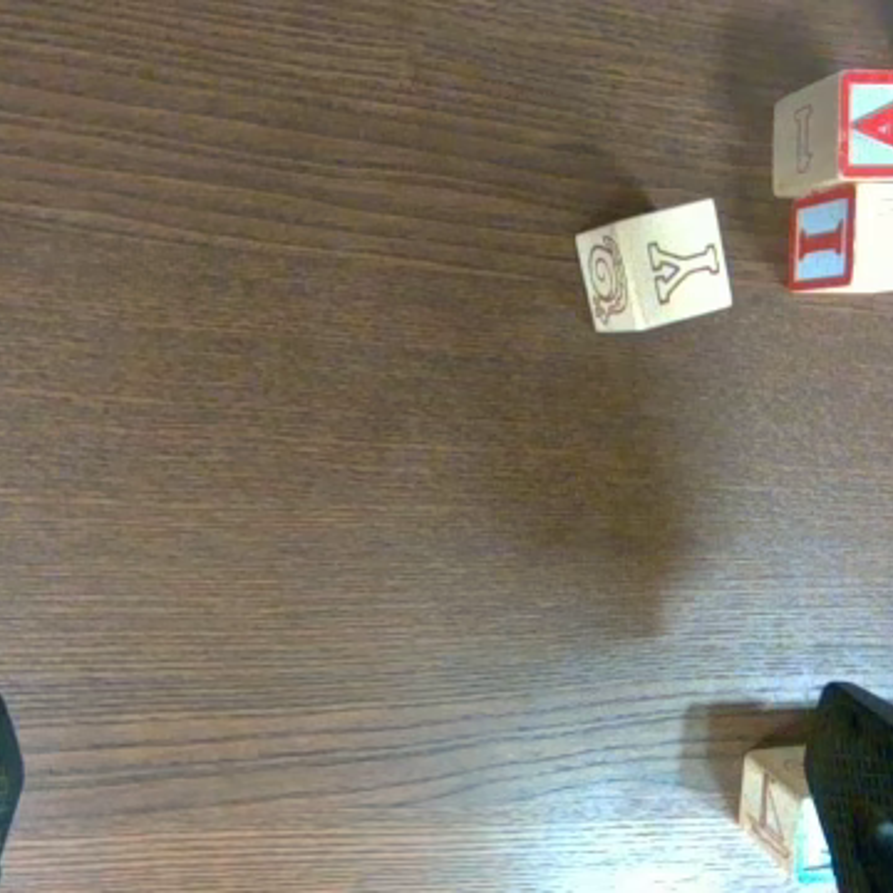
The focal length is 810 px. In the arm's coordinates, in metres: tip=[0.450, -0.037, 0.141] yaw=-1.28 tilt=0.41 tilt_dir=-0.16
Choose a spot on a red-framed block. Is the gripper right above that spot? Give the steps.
Red-framed block: pixel (864, 236)
Spot straight below the gripper: (325, 515)
Error right in the image ≈ 0.153 m
Error up in the image ≈ 0.083 m
Image right, in the arm's axes = (cos(yaw), sin(yaw)) = (cos(-1.28), sin(-1.28)) = (0.287, -0.958)
Image up, in the arm's axes = (-sin(yaw), cos(yaw)) = (0.958, 0.287)
Move = error right · image right + error up · image up = 0.153 · (0.287, -0.958) + 0.083 · (0.958, 0.287) = (0.123, -0.123) m
New position = tip + move = (0.450, -0.037) + (0.123, -0.123) = (0.573, -0.160) m
Distance to move = √(0.123² + (-0.123)²) = 0.174 m
Lined up (within 0.02 m)? 0.174 ≥ 0.02, so no
